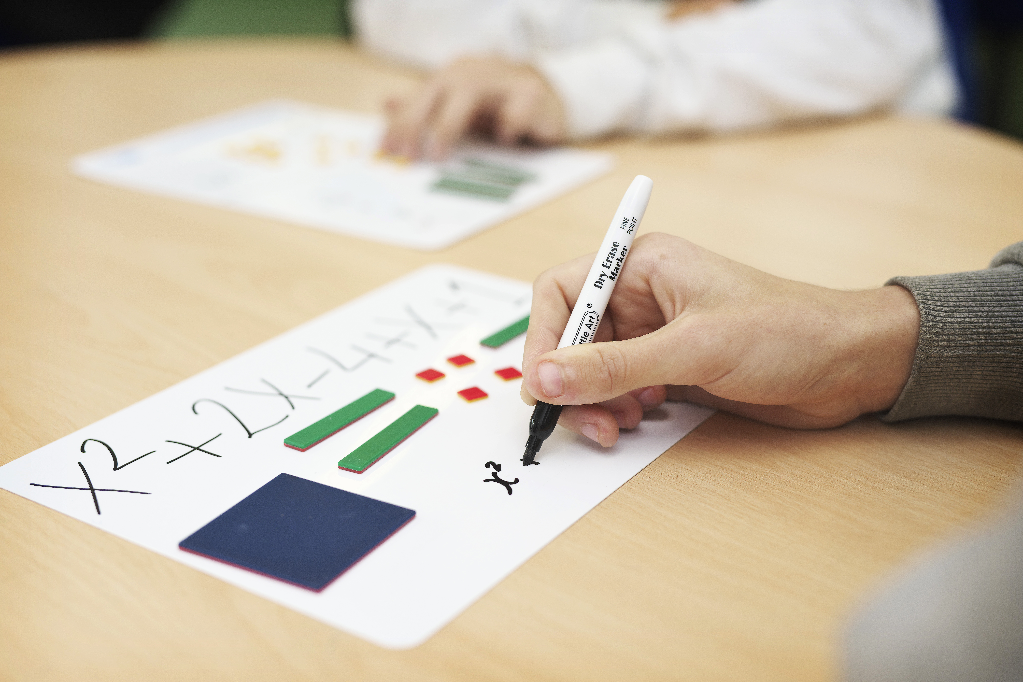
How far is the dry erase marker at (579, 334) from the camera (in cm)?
58.2
